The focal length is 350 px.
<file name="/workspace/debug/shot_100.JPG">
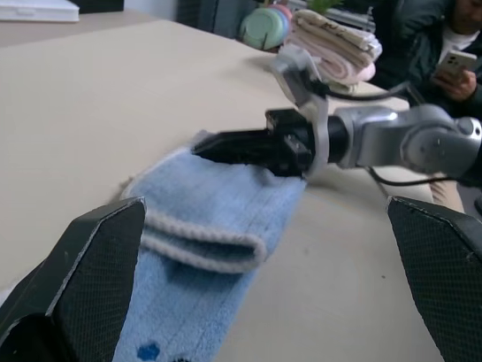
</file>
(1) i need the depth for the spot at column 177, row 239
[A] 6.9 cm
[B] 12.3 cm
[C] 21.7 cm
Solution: C
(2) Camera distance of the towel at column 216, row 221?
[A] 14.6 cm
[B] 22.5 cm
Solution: B
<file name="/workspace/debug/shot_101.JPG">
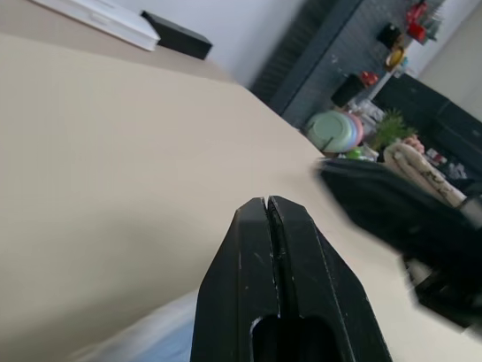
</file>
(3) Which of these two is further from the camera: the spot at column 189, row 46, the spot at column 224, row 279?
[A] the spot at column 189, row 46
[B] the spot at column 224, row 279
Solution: A
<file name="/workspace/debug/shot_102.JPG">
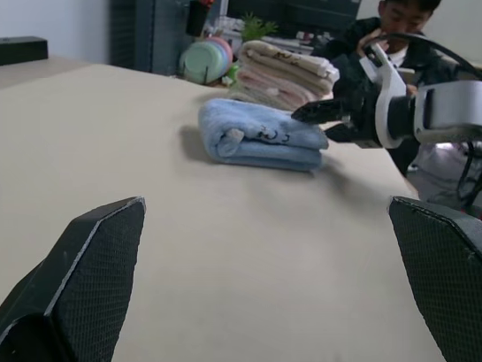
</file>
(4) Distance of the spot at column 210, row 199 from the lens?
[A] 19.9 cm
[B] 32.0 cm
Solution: B
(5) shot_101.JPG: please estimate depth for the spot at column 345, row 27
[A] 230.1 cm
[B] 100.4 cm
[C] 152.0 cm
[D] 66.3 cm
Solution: B
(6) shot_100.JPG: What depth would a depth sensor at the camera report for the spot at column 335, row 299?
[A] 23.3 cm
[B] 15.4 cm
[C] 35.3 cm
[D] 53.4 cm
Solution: A
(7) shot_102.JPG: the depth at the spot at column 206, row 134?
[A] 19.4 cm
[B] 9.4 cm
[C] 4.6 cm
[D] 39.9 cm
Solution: D
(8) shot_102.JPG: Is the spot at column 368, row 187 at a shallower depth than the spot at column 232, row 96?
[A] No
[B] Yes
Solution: B
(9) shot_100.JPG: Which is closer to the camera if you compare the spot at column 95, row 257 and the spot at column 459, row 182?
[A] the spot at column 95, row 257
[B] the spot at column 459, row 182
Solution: A
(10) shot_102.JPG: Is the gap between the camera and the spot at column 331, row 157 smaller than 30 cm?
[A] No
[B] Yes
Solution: A
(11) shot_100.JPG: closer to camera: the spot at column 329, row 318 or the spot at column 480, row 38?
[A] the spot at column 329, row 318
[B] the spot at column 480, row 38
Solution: A
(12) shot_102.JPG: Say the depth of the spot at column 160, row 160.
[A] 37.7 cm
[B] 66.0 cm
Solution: A
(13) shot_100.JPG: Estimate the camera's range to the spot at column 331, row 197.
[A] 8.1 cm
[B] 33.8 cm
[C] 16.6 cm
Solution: B
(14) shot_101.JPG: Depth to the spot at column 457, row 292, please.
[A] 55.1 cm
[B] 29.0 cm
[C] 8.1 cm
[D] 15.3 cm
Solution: D
